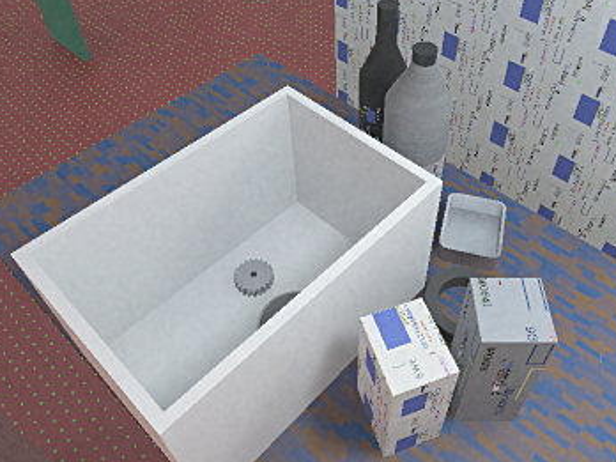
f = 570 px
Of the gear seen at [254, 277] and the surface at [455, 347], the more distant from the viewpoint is the gear seen at [254, 277].
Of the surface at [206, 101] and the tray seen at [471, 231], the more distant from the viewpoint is the surface at [206, 101].
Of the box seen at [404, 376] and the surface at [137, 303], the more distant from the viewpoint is the surface at [137, 303].
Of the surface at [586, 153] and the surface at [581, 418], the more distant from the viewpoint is the surface at [586, 153].
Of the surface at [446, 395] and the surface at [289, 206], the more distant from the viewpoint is the surface at [289, 206].
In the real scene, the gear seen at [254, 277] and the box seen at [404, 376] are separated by 33.7cm, point to point.
